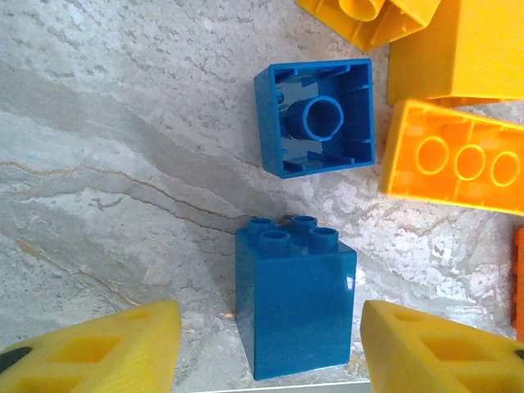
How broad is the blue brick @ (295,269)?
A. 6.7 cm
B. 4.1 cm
B
